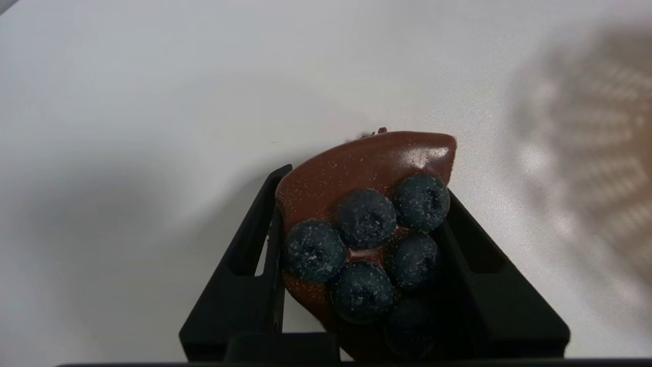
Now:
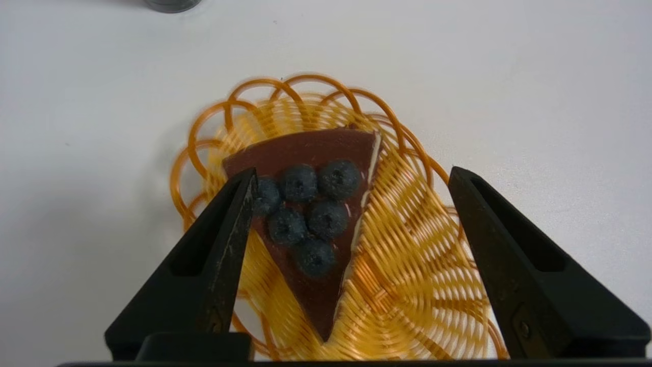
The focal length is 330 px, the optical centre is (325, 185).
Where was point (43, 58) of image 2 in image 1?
[300, 17]
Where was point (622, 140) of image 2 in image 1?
out of view
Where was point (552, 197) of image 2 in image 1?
out of view
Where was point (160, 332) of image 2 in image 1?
on the gripper
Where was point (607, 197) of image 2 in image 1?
out of view
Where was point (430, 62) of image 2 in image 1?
out of view
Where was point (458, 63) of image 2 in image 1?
out of view
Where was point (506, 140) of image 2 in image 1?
out of view
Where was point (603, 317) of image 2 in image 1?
on the gripper
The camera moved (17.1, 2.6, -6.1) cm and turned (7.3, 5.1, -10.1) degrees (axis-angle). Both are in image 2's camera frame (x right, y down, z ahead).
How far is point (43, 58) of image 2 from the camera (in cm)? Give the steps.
Same point in image 1: (300, 17)
Lens distortion: small
With the camera's turn undone = (300, 17) rotated by (-7.3, -5.1, 10.1) degrees = (297, 62)
Disparity in x = 297 - 43 = 254 px
Pixels from centre = 297 - 325 = -28 px
Depth = (focal length * move right - pixels from centre * move ahead) / disparity = (330 * 17.1 - (-28) * (-6.1)) / 254 = (5643 - 170.8) / 254 = 5472.2 / 254 = 21.5 cm
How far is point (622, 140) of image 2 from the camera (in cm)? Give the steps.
Same point in image 1: out of view, so can't triangulate
Estimated depth: about 24.1 cm
